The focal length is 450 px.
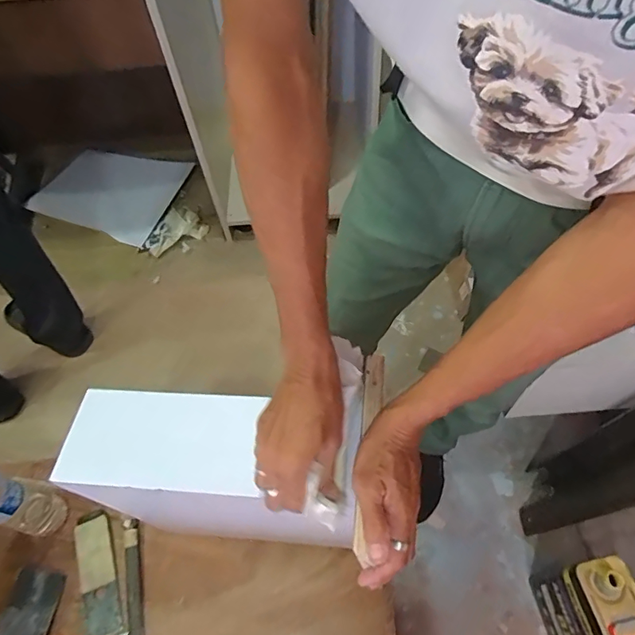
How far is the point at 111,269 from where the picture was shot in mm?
1547

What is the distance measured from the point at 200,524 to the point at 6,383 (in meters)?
0.835

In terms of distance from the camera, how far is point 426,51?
0.228 m

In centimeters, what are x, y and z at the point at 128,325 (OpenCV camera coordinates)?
(-57.4, 2.7, 141.3)

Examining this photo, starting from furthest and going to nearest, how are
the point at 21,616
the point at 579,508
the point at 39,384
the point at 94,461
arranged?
1. the point at 39,384
2. the point at 579,508
3. the point at 21,616
4. the point at 94,461

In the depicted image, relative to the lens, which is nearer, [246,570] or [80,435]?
[80,435]

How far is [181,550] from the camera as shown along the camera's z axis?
2.383 feet

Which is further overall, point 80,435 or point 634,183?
point 80,435

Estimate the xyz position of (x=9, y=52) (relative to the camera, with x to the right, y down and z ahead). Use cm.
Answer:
(-75.4, -65.3, 116.9)

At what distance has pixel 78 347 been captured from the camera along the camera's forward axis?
1.356 meters

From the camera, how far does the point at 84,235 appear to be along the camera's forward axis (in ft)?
5.399

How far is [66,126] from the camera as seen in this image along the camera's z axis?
1910mm

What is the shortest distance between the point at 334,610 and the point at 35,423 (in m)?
0.974

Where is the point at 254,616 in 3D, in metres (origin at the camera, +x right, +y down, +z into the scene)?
(-0.092, 0.441, 0.664)

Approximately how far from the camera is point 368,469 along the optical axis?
395mm

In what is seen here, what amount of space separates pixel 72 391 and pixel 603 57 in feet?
4.643

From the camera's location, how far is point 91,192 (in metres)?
1.788

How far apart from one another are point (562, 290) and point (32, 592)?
0.797 m

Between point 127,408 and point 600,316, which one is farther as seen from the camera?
point 127,408

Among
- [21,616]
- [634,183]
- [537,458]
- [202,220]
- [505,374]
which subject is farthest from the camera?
[202,220]

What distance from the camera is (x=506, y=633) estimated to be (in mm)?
951

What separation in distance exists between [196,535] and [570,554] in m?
0.866

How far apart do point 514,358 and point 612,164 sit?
0.489 ft
